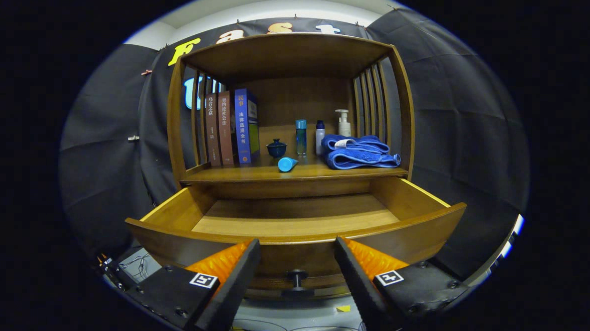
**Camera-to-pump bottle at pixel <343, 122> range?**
The pump bottle at pixel <343, 122> sits about 55.2 cm away.

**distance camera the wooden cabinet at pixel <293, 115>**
Roughly 63.2 cm from the viewpoint.

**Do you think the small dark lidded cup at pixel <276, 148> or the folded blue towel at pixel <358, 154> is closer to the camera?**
The folded blue towel, I think.

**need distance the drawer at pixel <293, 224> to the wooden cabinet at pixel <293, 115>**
Somewhere around 48.4 cm.

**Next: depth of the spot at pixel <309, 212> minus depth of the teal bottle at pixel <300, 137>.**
Just about -17.9 cm.

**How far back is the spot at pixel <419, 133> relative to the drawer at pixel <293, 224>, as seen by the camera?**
My estimate is 40.3 cm.

